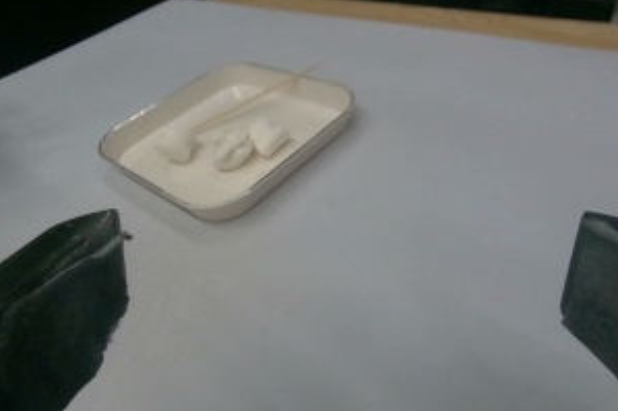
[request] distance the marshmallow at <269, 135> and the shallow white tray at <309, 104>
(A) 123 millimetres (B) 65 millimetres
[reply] (B)
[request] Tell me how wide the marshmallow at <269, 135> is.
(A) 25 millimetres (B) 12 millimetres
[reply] (A)
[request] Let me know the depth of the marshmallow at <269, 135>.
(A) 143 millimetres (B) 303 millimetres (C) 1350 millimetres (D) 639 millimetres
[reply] (B)
